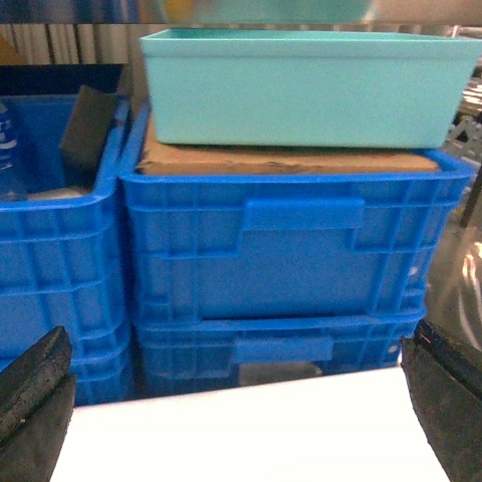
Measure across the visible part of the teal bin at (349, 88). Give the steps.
Real size ≈ 29.7 cm
Edge pixels: (149, 85), (462, 91)
Size in pixels = √((462 − 149)² + (91 − 85)²) = 313 px
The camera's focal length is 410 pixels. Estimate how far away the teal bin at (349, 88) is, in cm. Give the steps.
Depth = focal length × real size / size in pixels = 410 × 29.7 / 313 = 38.9 cm
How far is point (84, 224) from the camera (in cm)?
30.3
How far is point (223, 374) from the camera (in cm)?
44.7
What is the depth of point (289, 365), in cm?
44.3
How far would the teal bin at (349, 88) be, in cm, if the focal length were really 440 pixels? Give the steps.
Depth = focal length × real size / size in pixels = 440 × 29.7 / 313 = 41.8 cm
